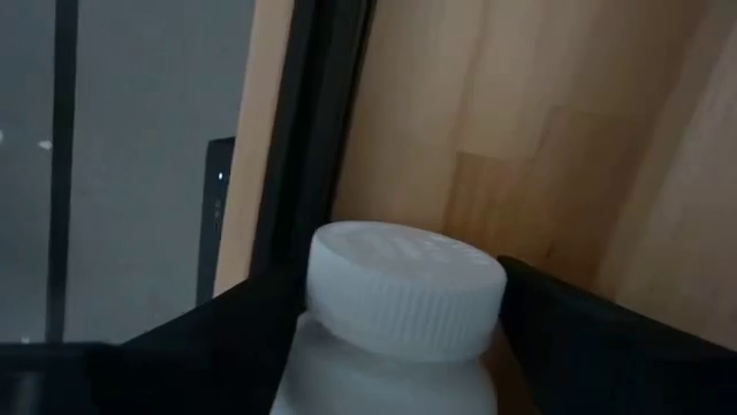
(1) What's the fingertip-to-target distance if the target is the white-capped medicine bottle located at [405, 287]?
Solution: Roughly 3.9 cm
